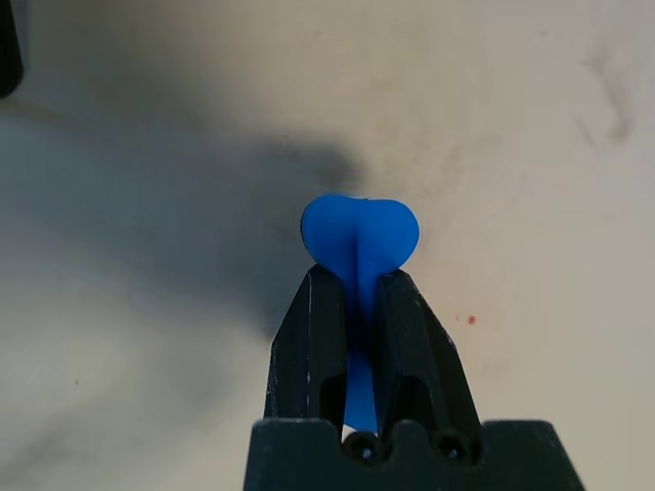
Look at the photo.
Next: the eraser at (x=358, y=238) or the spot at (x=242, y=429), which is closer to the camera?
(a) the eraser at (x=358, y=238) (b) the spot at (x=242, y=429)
(a)
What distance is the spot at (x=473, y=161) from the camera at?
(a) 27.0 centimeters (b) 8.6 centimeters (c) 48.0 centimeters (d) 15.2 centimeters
(d)
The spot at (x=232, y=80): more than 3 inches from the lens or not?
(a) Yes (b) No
(a)
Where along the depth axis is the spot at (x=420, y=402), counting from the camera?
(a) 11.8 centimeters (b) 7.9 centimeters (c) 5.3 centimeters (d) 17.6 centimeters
(b)
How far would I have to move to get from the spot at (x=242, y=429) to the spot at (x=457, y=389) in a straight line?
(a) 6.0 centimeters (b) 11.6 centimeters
(b)
